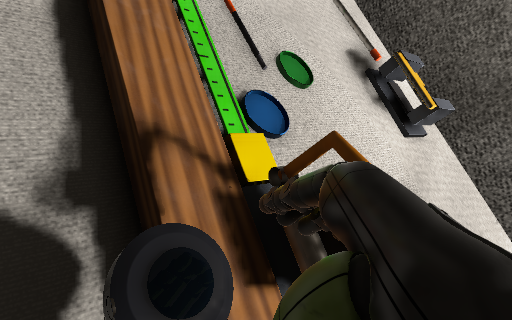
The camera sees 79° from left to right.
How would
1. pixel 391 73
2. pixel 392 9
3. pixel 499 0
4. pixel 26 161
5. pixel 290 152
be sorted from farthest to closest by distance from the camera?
pixel 392 9 → pixel 499 0 → pixel 391 73 → pixel 290 152 → pixel 26 161

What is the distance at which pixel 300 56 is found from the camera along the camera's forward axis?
83.6 centimetres

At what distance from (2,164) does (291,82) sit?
0.569 m

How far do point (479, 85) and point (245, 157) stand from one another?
129.5cm

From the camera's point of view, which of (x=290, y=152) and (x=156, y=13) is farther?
(x=290, y=152)

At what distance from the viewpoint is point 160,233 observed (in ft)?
0.833

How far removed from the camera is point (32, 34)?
0.425 meters

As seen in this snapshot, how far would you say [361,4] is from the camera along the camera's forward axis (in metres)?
1.698

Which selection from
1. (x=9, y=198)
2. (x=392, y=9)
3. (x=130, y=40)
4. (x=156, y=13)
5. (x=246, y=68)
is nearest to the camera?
(x=9, y=198)

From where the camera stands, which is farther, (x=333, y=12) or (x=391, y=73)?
(x=333, y=12)

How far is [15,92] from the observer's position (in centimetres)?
37.4

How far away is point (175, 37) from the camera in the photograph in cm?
49.4

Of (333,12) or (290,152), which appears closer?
(290,152)

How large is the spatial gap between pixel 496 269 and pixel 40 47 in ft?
1.718

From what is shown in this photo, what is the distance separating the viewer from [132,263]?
0.230 metres

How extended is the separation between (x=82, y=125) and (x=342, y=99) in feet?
2.139

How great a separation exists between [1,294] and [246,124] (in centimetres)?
40.1

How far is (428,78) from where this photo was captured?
146.3 centimetres

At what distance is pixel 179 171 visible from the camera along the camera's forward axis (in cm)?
37.5

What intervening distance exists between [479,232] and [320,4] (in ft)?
2.978

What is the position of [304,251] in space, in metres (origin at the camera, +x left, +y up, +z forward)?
(-0.054, -0.101, 0.345)

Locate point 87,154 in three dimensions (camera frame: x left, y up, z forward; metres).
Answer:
(0.208, 0.007, 0.385)

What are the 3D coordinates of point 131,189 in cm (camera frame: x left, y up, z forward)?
(15.7, -3.7, 39.5)
